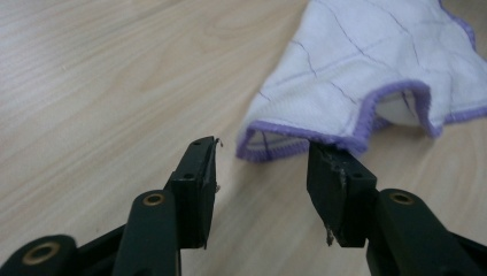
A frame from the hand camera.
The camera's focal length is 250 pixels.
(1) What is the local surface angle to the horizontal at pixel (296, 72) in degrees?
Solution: 12°
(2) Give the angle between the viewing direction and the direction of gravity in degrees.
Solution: 34°
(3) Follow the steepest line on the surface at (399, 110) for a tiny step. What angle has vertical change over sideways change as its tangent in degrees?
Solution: 72°
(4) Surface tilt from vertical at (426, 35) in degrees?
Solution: 70°
